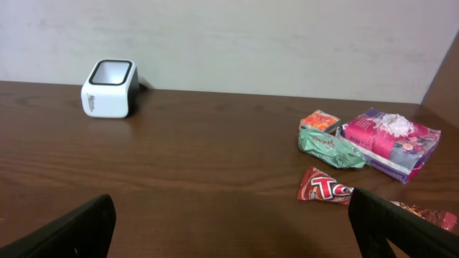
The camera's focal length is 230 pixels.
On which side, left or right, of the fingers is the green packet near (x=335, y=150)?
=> It's right for the green packet near (x=335, y=150).
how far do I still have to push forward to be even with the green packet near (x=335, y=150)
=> About 26.0 centimetres.
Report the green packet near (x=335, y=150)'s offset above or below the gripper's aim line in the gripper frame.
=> You'd move 12.1 centimetres down.
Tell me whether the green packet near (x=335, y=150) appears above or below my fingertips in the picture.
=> The green packet near (x=335, y=150) appears above the fingertips in the picture.
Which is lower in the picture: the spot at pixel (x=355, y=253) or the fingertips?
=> The spot at pixel (x=355, y=253) is lower in the picture.
